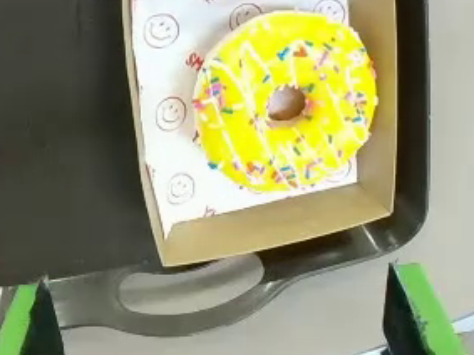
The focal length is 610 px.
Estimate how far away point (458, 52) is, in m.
0.353
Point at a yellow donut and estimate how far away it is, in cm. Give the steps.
Position in the image: (270, 151)
Opposite edges: (193, 102), (376, 102)
Size in the image = 376 - 193 = 183 px
True size ~ 9.2 cm
Distance from the camera = focal length * true size / size in the image = 610 * 9.2 / 183 = 30.7 cm
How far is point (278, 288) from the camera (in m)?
0.339
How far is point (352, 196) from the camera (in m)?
0.332
